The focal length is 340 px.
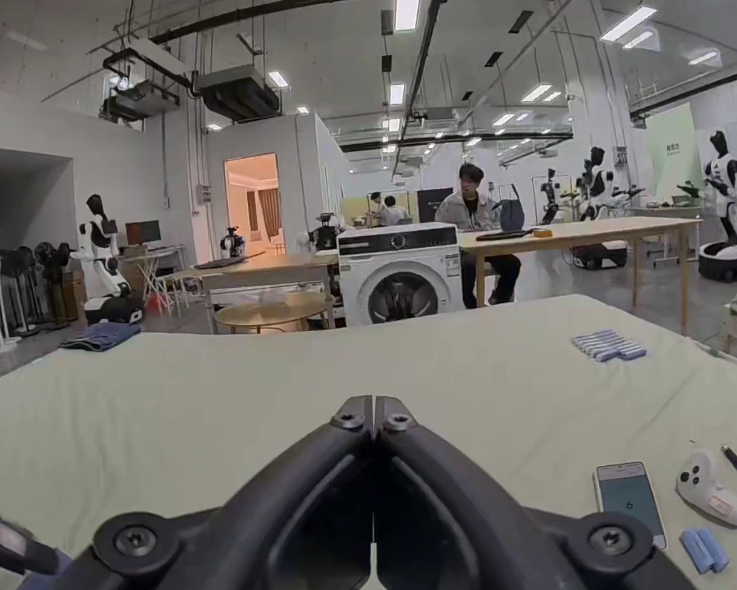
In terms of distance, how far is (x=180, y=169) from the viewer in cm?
552.0

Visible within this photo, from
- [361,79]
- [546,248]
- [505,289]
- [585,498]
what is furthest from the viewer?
[361,79]

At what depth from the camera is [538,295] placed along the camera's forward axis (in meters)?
3.308

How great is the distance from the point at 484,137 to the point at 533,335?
338.40 inches

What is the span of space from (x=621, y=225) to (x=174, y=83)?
23.456 ft

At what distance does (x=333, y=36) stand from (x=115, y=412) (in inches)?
326.67

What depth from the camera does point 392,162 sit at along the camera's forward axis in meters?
8.392

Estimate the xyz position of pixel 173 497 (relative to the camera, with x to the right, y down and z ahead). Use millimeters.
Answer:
(-292, 318, 419)

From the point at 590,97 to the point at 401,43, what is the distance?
4.658 m

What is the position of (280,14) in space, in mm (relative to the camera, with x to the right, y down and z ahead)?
(-1818, -5546, 5194)

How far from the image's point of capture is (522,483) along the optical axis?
1.333ft

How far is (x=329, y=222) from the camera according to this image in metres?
3.103

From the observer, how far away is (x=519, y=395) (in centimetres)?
62.4

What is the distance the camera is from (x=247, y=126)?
19.806 feet

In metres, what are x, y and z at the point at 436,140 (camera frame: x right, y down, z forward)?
(1.777, -3.934, 8.128)

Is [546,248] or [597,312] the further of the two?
[546,248]

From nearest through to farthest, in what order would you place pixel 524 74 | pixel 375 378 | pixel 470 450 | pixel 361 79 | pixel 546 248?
pixel 470 450 → pixel 375 378 → pixel 546 248 → pixel 524 74 → pixel 361 79

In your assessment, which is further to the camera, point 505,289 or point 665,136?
point 665,136

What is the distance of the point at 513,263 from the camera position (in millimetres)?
2502

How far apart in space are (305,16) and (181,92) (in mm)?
2979

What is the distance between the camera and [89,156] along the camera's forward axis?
3853 mm

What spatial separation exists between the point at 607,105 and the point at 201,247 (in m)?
8.399
